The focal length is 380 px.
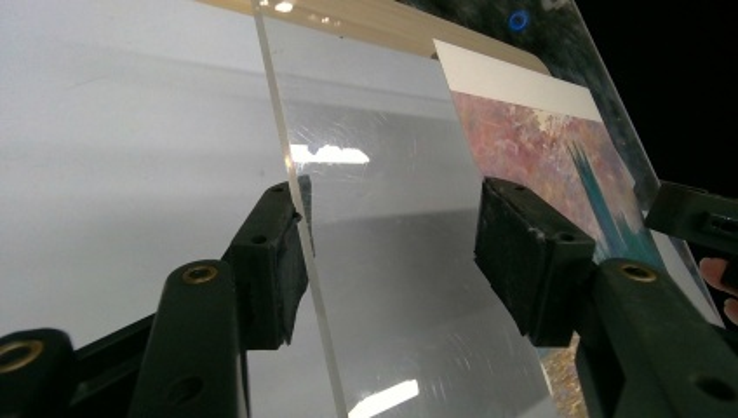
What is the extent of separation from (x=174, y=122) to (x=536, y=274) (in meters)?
0.16

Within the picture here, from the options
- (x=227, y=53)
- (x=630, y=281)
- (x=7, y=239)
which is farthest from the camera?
(x=227, y=53)

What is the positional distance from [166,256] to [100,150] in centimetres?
5.0

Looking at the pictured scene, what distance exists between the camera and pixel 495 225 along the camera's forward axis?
0.324ft

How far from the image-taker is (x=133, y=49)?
173 mm

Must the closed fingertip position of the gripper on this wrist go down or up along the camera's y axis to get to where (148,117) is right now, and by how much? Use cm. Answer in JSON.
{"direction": "up", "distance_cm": 4.7}

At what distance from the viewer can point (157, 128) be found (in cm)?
16.3

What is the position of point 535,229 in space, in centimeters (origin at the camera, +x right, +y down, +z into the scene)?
(3.6, 0.4, 8.1)

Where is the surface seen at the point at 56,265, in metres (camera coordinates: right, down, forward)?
(-0.103, 0.018, 0.123)

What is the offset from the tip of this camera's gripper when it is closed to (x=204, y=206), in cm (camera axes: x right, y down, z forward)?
(-7.9, -0.9, 4.6)

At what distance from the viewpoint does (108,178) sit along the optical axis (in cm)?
14.3

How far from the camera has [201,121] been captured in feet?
0.58

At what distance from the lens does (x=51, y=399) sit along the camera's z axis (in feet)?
0.17

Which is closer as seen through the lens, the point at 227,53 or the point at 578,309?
the point at 578,309

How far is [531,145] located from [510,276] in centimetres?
9.5

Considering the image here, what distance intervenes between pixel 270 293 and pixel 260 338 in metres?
0.01

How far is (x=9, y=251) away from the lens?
118 mm

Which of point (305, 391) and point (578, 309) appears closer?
point (578, 309)

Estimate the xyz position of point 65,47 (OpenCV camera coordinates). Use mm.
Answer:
(-127, -67, 156)

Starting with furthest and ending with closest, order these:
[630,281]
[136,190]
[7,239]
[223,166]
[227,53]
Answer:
[227,53] → [223,166] → [136,190] → [7,239] → [630,281]

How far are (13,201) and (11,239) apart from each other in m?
0.01

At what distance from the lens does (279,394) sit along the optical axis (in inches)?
5.60

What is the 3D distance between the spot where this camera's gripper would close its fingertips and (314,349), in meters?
0.07

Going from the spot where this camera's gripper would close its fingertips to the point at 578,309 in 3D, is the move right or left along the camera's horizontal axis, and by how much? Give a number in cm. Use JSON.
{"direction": "right", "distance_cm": 3.4}

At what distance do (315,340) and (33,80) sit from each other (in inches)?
5.90

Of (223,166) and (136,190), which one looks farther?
(223,166)

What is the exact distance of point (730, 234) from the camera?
0.17 metres
